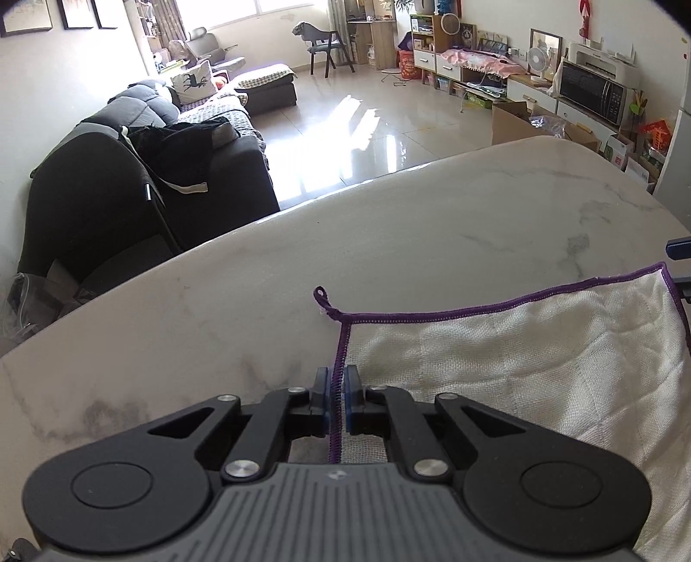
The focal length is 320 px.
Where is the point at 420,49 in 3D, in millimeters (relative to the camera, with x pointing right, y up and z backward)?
(819, 2418, -2371)

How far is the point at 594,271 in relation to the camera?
18.7cm

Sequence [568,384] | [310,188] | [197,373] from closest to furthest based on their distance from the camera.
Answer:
[568,384] → [197,373] → [310,188]

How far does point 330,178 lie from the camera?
1.712 m

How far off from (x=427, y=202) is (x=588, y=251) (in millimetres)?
145

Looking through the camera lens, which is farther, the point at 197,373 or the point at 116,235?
the point at 116,235

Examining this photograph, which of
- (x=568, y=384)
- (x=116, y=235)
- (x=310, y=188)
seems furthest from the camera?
(x=310, y=188)

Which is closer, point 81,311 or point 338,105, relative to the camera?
point 81,311

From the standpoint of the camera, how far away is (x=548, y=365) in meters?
0.154

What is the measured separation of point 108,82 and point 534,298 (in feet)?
8.551

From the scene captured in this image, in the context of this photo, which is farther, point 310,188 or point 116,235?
point 310,188

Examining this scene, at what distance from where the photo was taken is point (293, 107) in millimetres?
2636

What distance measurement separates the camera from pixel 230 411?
0.085 m

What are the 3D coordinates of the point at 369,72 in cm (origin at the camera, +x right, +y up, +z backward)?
(39.7, 274.9, -322.4)

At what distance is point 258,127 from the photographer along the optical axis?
2.383m

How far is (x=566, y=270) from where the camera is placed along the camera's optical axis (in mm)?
192

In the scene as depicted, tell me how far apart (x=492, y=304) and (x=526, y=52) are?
8.656 ft

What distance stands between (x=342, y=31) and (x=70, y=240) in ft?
14.232

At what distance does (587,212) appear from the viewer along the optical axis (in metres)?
0.226

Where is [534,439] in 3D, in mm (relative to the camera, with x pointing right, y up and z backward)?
(48, -35, -62)

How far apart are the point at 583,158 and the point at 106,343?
1.784ft

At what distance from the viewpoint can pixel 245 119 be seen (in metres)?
1.663

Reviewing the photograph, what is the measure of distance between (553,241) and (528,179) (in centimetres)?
9.0
